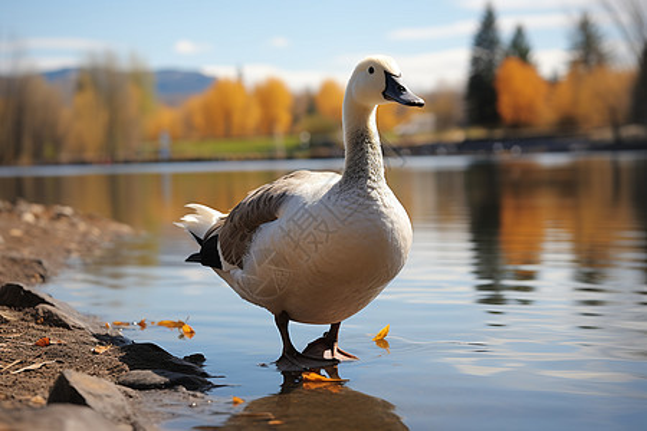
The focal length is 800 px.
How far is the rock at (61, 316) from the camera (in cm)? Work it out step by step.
Edge pixels: (34, 312), (89, 327)
Actual span ≈ 41.9 cm
Apparent span = √((89 − 34)² + (327 − 312)²) = 57 px
Distance = focal length × actual span ÷ apparent span = 800 × 41.9 ÷ 57 = 588.1 cm
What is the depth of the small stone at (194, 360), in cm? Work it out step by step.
Edge pixels: (184, 356), (205, 362)
Actual span ≈ 15.0 cm
Apparent span = √((205 − 184)² + (362 − 356)²) = 22 px
Distance = focal length × actual span ÷ apparent span = 800 × 15.0 ÷ 22 = 545.5 cm
